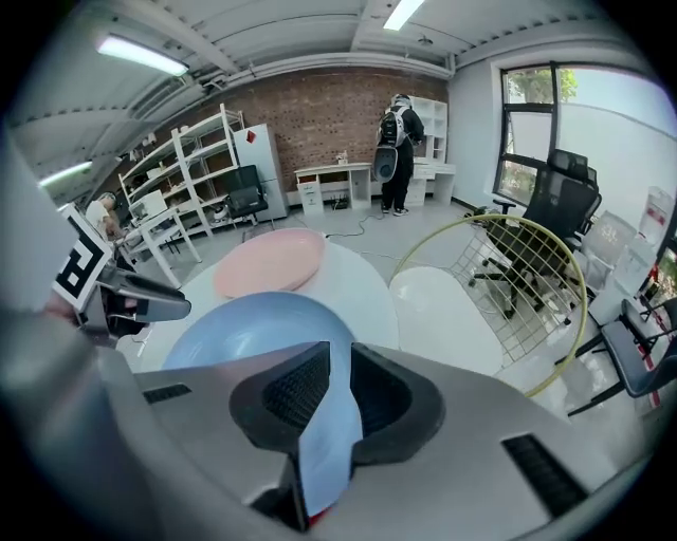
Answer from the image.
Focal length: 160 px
**Question:** please estimate depth for the spot at (376, 236)
**Answer:** 172 cm or so.

**Question:** depth from camera for the standing person at (397, 153)
**Answer:** The depth is 162 cm.

**Question:** Is the spot at (317, 142) nearer the camera than the spot at (232, 198), or is it the reverse?
**Answer:** Should be the spot at (232, 198).

**Question:** the camera and the spot at (478, 199) more than 410 cm apart? Yes or no?
**Answer:** No.

**Question:** Judging from the image, how far is the standing person at (397, 153) from the spot at (349, 196)?
**Answer:** Looks like 104 cm.

**Question:** Between the spot at (358, 294) and the spot at (390, 344), which is nearer the lens?
**Answer:** Should be the spot at (390, 344).

**Question:** The spot at (349, 196) is how far from the camera?
**Answer:** I'd say 250 cm.

